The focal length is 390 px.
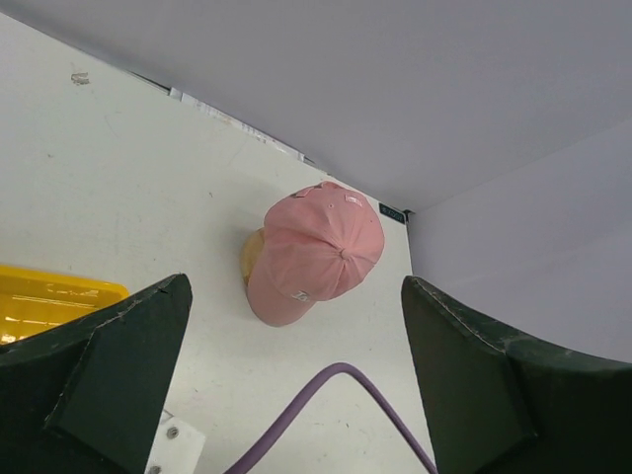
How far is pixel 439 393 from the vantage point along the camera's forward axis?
10.7cm

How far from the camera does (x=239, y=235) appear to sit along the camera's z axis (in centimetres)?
70.4

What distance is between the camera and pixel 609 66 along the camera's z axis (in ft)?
2.23

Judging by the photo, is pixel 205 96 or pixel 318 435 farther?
pixel 205 96

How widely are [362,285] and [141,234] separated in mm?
492

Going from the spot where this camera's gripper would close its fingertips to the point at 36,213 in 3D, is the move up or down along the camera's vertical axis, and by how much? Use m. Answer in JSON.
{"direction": "up", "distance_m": 0.052}

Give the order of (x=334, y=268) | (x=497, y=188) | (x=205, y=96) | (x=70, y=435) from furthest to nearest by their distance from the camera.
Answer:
(x=497, y=188)
(x=205, y=96)
(x=334, y=268)
(x=70, y=435)

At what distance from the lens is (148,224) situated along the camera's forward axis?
23.55 inches

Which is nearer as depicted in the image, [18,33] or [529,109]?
[18,33]

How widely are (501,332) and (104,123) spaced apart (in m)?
0.67

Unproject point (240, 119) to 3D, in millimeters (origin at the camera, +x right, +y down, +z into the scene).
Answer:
(-143, -253, 813)

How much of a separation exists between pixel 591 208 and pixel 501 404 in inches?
36.44

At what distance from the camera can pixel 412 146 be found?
2.905 feet

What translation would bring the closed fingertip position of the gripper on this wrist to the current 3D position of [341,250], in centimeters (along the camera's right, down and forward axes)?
(5.0, -0.3, 38.8)

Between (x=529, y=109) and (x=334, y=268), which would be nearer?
(x=334, y=268)

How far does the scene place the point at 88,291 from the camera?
0.47 m

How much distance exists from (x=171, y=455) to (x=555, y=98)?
868mm

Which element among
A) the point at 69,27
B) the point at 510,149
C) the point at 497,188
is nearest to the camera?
the point at 69,27

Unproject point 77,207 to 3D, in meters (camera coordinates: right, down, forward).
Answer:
(-0.324, -0.046, 0.539)

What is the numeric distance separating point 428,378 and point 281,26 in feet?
2.08

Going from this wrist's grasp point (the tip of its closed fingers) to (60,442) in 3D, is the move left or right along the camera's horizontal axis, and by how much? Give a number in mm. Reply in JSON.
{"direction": "left", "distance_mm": 43}

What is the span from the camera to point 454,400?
9.6 centimetres

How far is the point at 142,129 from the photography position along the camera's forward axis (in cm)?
64.7

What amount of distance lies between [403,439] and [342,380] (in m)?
0.20

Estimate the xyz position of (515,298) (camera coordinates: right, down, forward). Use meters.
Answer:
(0.467, 0.131, 0.867)

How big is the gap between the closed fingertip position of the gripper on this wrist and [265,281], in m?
0.49

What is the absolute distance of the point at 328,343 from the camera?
2.479 ft
